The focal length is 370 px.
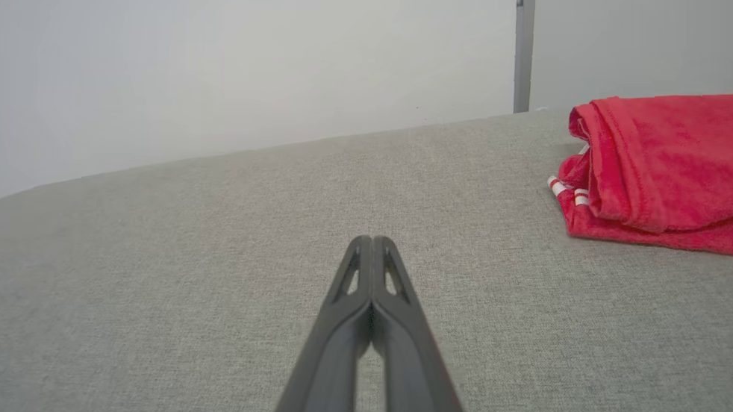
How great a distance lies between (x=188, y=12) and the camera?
59.3 cm

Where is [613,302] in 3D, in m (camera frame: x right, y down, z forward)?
(0.131, 0.051, 0.191)

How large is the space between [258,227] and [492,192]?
188mm

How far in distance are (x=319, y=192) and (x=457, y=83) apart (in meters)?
0.40

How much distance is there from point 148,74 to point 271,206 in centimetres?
51.8

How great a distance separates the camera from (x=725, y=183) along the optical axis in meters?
0.20

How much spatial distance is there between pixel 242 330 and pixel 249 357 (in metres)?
0.02

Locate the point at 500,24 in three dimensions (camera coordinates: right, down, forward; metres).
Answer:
(0.204, -0.279, 0.559)

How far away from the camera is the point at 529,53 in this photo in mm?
611

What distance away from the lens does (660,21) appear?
1.884 ft

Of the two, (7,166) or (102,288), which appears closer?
(102,288)

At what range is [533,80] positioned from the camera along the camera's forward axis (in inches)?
25.65

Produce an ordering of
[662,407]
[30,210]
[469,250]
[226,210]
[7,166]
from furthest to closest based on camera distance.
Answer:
[7,166] > [30,210] > [226,210] > [469,250] > [662,407]

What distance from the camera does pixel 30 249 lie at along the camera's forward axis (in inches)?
13.98

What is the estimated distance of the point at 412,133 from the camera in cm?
42.2

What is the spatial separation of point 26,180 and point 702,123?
3.874 feet

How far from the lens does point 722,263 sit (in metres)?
0.20

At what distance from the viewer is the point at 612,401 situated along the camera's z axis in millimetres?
156

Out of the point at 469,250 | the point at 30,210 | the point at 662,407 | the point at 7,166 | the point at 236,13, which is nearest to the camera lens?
the point at 662,407

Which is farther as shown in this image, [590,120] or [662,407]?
[590,120]

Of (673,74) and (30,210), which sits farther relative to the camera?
(673,74)

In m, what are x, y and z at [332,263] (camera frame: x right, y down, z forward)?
(-0.023, 0.039, 0.250)

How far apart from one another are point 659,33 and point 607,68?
0.09 metres
